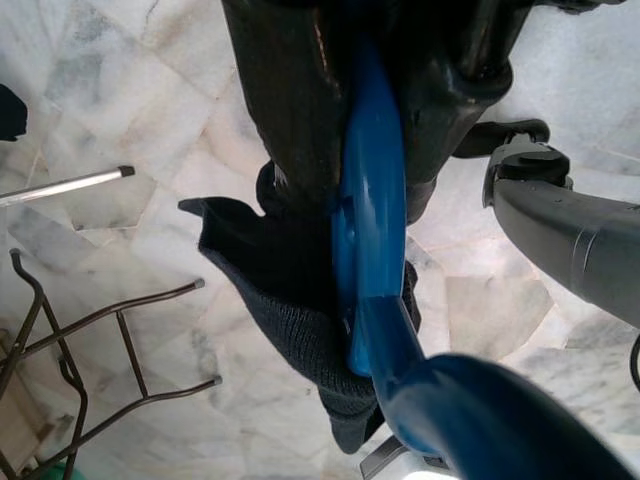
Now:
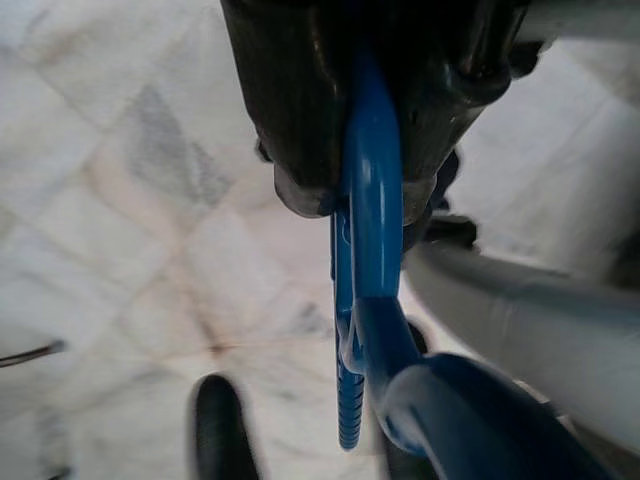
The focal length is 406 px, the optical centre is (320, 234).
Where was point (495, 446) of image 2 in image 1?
on the gripper
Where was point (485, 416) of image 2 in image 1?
on the gripper
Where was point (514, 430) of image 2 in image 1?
on the gripper
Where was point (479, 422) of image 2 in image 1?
on the gripper
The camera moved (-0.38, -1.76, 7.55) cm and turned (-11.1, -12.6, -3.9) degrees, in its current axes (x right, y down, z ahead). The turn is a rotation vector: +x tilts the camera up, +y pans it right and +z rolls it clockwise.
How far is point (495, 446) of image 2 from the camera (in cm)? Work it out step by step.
Same point in image 1: it moves with the camera, so can't triangulate
Depth ≈ 5.3 cm
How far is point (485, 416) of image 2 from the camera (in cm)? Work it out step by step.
Same point in image 1: it moves with the camera, so can't triangulate
Depth ≈ 5.6 cm
